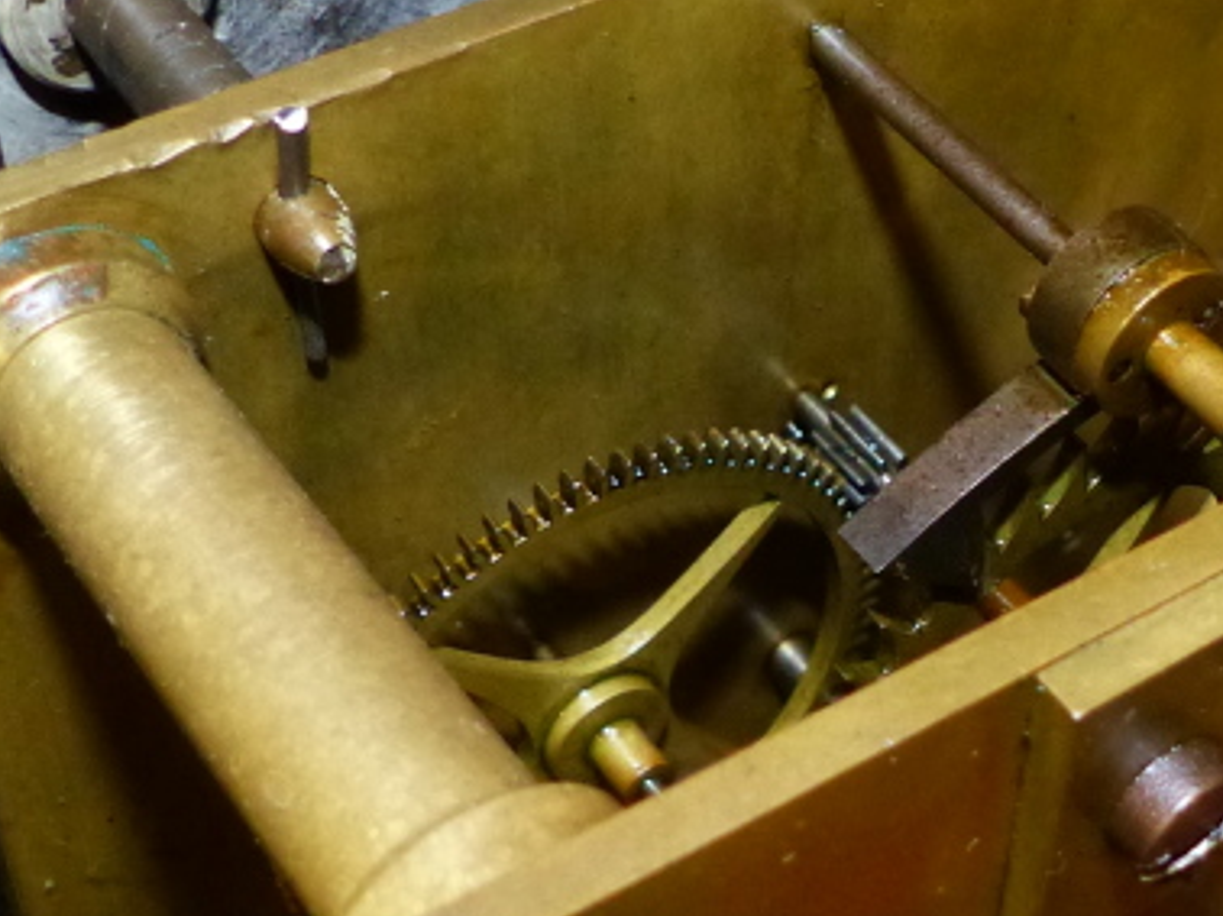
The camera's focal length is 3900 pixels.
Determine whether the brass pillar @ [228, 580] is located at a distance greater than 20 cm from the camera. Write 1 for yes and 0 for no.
1
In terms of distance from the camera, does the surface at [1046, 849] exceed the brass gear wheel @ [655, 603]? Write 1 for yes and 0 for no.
0
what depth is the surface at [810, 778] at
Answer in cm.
22.2 cm
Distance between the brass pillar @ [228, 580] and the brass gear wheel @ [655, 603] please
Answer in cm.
6.3 cm
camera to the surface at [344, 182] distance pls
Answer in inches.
10.4 in
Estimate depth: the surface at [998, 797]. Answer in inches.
9.2 in
